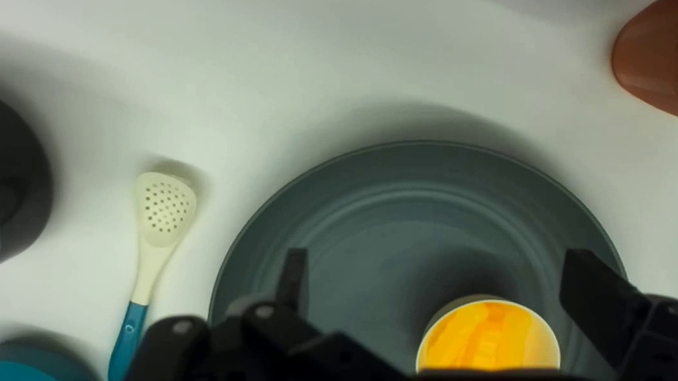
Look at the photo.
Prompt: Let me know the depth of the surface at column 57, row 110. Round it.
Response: Looks like 0.29 metres.

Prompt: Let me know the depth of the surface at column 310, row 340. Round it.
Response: Looks like 0.10 metres.

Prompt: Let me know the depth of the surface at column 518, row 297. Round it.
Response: Looks like 0.30 metres.

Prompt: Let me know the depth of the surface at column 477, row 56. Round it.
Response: Looks like 0.27 metres.

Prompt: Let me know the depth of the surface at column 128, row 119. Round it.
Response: Looks like 0.29 metres.

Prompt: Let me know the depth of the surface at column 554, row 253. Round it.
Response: Looks like 0.28 metres.

